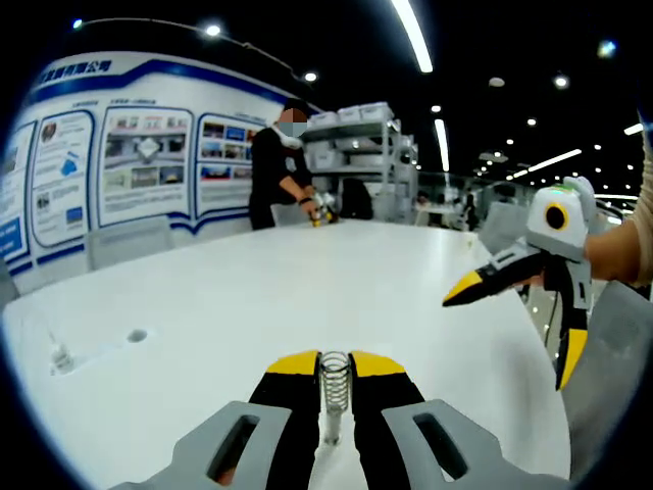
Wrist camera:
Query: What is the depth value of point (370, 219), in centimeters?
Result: Somewhere near 236.6 centimeters.
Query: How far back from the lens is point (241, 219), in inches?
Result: Point (241, 219) sits about 90.9 inches away.
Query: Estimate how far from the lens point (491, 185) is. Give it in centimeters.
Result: Around 479.5 centimeters.
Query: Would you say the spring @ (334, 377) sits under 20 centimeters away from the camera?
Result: Yes.
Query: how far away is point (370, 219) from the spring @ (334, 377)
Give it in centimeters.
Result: Roughly 234.1 centimeters.
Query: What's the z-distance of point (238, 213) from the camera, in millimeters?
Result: 2260 millimeters, roughly.
